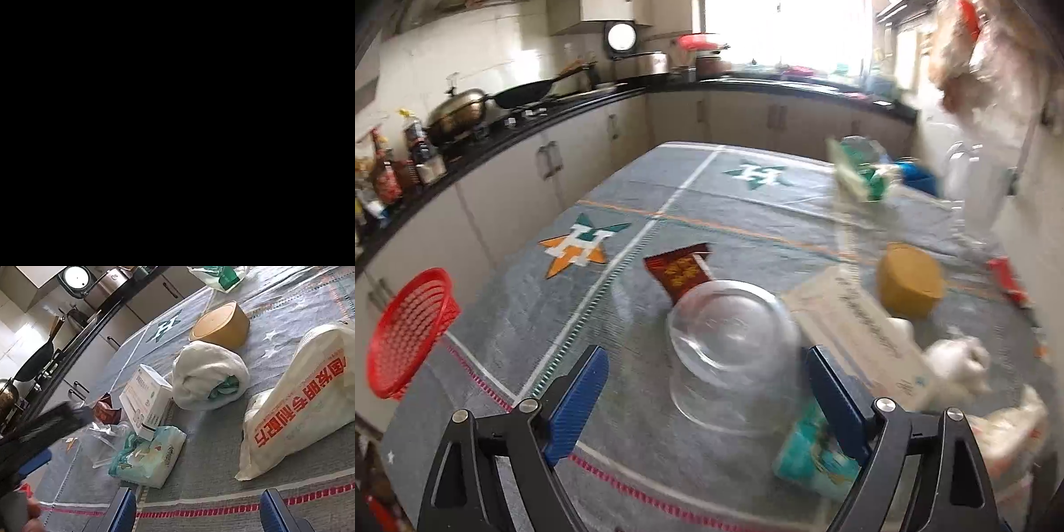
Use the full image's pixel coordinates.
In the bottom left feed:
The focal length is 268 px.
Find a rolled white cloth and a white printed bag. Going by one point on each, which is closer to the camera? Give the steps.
Rolled white cloth: at (208, 375), depth ≈ 20.1 cm
White printed bag: at (315, 405), depth ≈ 14.1 cm
Compare the depths: 14.1 < 20.1
Closer to the camera: white printed bag
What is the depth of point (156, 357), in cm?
44.3
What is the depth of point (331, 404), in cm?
13.9
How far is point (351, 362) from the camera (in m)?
0.119
